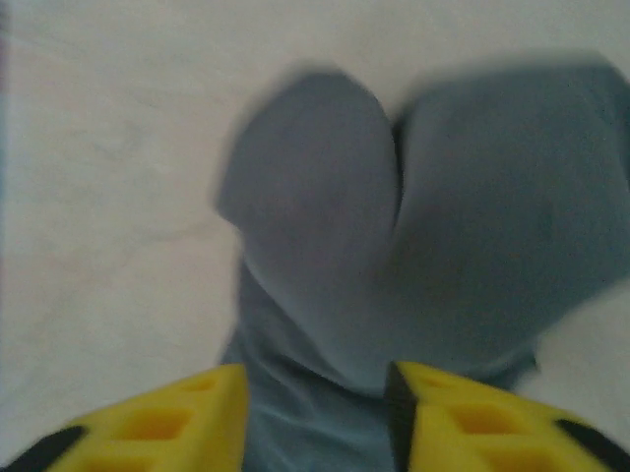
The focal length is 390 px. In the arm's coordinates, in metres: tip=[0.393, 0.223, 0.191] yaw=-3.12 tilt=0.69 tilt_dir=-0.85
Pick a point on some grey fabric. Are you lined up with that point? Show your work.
Grey fabric: at (440, 253)
Where the gripper would land if lowered straight down: (429, 311)
Gap right in the picture ~ 0.007 m
Gap up in the picture ~ 0.031 m
Picture right, in the arm's axes = (cos(yaw), sin(yaw)) = (cos(-3.12), sin(-3.12)) = (-1.000, -0.022)
Picture up, in the arm's axes = (-sin(yaw), cos(yaw)) = (0.022, -1.000)
Move = gap right * picture right + gap up * picture up = 0.007 * (-1.000, -0.022) + 0.031 * (0.022, -1.000) = (-0.006, -0.031) m
Target = tip + move = (0.393, 0.223) + (-0.006, -0.031) = (0.387, 0.192) m
Distance to move = sqrt((-0.006)**2 + (-0.031)**2) = 0.032 m
Lined up (within 0.02 m)? 0.032 >= 0.02, so no
